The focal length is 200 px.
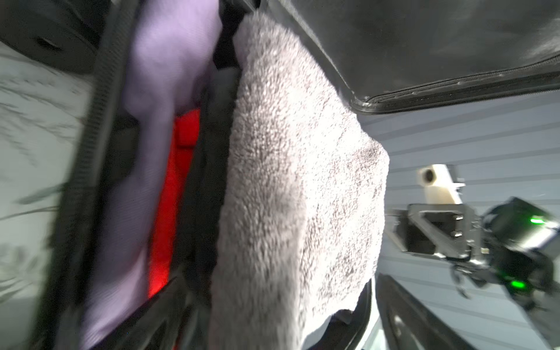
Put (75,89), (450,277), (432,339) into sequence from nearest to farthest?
(432,339)
(75,89)
(450,277)

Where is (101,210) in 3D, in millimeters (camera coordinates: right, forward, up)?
(-80, 87, -15)

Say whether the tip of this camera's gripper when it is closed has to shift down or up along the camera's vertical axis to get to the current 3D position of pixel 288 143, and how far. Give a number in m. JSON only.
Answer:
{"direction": "up", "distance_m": 0.067}

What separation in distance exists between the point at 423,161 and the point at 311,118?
0.671 metres

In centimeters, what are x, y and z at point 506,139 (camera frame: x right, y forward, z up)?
(59.8, 51.7, 8.9)

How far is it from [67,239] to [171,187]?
0.048 metres

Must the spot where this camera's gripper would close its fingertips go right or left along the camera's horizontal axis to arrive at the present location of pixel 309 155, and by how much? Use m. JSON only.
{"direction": "right", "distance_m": 0.019}

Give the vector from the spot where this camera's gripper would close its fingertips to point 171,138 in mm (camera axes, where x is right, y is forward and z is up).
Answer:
(-63, 21, 71)

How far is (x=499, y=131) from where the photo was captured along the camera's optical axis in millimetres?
526

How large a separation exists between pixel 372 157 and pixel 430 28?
0.433ft

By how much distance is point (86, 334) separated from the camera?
0.081 metres

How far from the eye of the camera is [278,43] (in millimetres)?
115

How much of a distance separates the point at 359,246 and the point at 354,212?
0.108ft

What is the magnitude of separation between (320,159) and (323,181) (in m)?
0.017

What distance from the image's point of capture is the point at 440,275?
0.599 m

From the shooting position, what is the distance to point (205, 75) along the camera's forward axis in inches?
5.06

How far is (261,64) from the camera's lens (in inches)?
4.31

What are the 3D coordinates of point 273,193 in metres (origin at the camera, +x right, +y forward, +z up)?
(-0.003, 0.097, -0.008)

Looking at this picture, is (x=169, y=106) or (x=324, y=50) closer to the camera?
(x=169, y=106)

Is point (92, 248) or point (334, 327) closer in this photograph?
point (92, 248)

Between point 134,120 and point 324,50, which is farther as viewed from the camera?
point 324,50

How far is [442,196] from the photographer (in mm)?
311

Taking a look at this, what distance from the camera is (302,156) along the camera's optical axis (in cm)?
11.2

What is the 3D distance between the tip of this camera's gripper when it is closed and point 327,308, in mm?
104

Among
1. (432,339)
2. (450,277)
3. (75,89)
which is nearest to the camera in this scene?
(432,339)

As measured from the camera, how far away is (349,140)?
201mm

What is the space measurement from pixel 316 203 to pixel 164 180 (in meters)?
0.100
